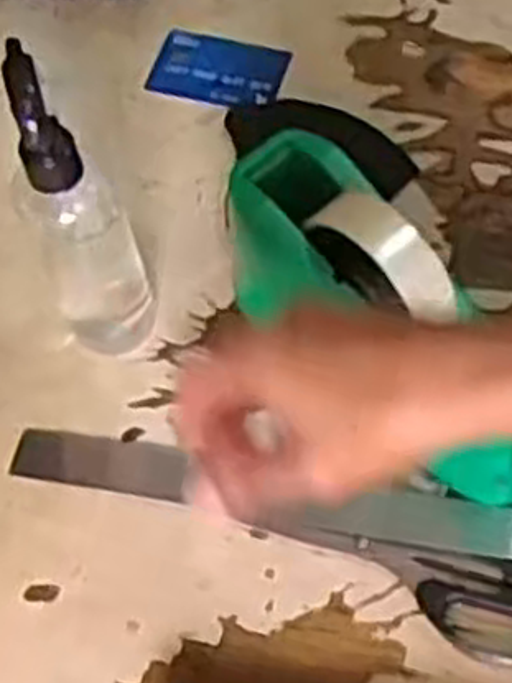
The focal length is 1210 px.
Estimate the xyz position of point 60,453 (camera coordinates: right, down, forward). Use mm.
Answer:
(-105, 61, 656)

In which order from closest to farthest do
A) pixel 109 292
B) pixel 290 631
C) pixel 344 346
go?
pixel 344 346 → pixel 290 631 → pixel 109 292

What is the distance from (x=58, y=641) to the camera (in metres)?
0.60

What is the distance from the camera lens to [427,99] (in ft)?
2.44

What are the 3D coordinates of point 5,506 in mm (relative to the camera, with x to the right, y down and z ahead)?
(-131, 87, 644)

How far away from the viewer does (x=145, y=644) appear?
591 mm

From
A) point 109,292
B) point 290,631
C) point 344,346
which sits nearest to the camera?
point 344,346

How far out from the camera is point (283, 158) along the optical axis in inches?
24.04

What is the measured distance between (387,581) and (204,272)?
212 millimetres

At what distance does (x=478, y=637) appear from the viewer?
0.57 m

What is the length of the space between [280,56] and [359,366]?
41.3 cm

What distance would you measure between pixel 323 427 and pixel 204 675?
8.23 inches

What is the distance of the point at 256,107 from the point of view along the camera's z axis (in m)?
0.75

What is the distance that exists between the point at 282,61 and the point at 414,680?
0.41 meters

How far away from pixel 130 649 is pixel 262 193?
0.23m

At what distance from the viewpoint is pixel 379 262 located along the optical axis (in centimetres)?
56.6

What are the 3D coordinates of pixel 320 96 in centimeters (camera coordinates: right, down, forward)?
(4.0, -15.2, 75.7)

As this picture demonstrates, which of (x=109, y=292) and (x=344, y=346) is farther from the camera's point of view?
(x=109, y=292)

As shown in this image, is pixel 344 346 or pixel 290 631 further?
pixel 290 631

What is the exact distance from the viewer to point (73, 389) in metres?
0.67

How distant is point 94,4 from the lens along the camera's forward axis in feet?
2.73

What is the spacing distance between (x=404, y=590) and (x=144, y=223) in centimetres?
27.4
